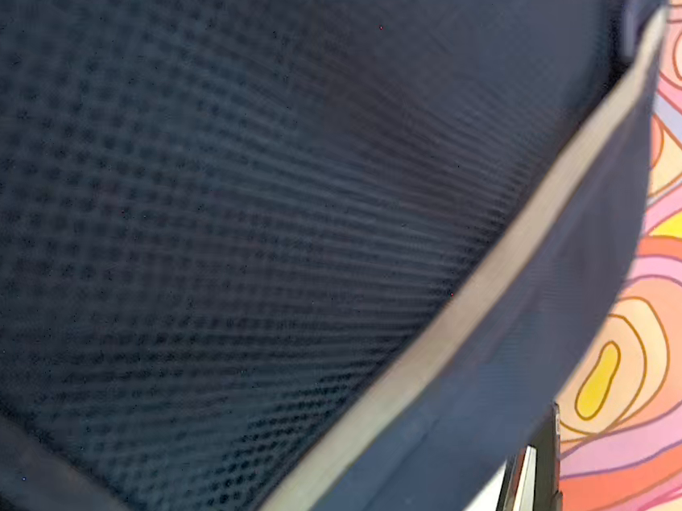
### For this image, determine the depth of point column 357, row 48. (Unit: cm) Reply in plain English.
Point column 357, row 48 lies at roughly 7.3 cm from the camera.

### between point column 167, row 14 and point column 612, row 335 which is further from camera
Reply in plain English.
As for point column 167, row 14 and point column 612, row 335, the farther away is point column 612, row 335.

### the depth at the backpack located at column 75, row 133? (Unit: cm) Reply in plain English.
Looking through the camera, the backpack located at column 75, row 133 is about 6.0 cm away.

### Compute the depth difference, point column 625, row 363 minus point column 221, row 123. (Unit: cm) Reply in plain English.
Along the depth axis, point column 625, row 363 lies beyond point column 221, row 123 by 53.0 cm.

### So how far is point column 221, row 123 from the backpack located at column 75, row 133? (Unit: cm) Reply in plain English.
Measured in 3D, the distance from point column 221, row 123 to the backpack located at column 75, row 133 is 1.5 cm.

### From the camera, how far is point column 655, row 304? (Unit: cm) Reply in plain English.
The distance from the camera to point column 655, row 304 is 58.4 cm.

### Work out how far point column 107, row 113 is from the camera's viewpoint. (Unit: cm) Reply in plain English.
The range from the camera to point column 107, row 113 is 6.0 cm.

